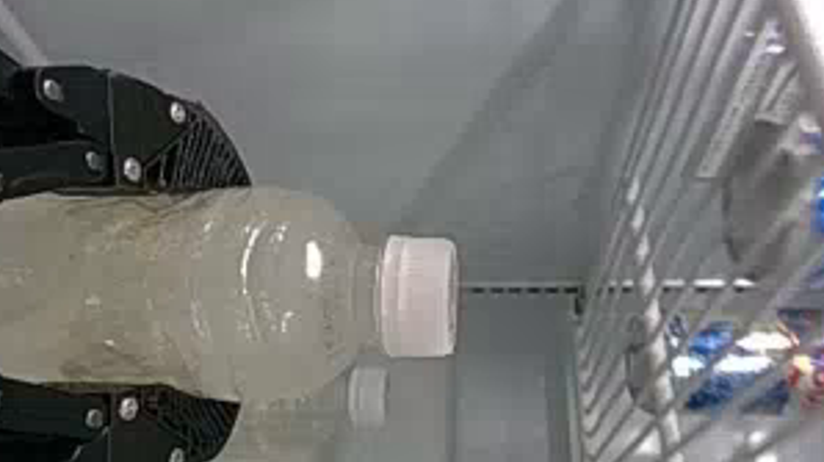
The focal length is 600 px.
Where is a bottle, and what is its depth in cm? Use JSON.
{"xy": [217, 294], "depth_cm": 13.6}
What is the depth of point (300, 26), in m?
0.261
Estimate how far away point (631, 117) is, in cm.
30.4
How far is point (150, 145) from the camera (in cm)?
14.1
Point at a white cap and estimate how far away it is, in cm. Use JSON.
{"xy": [418, 261], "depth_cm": 14.5}
